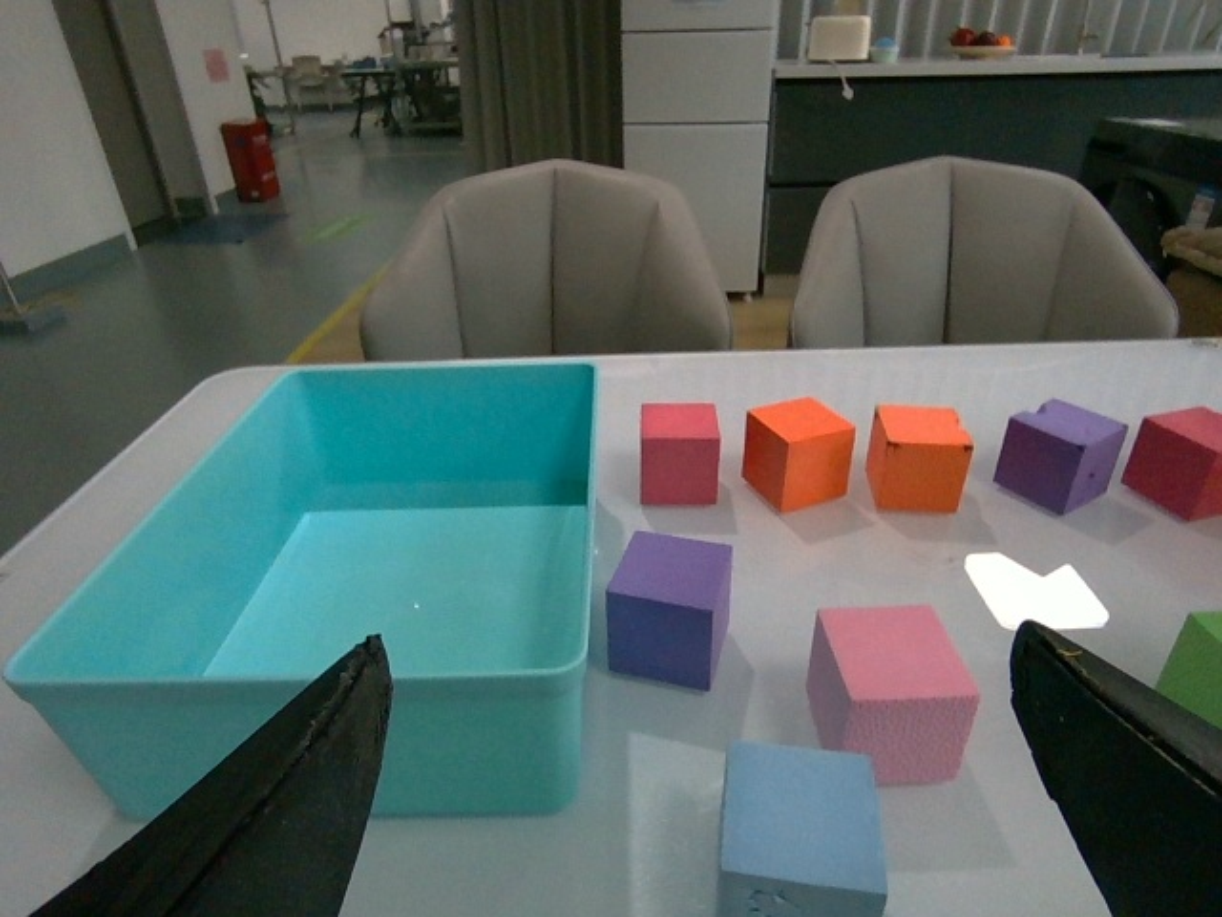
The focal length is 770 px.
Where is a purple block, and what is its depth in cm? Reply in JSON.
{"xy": [669, 591], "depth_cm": 40.4}
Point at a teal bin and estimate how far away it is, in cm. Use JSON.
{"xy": [409, 505], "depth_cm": 59.6}
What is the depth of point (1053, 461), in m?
0.554
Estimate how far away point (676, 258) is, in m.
0.972
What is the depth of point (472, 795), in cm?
34.9
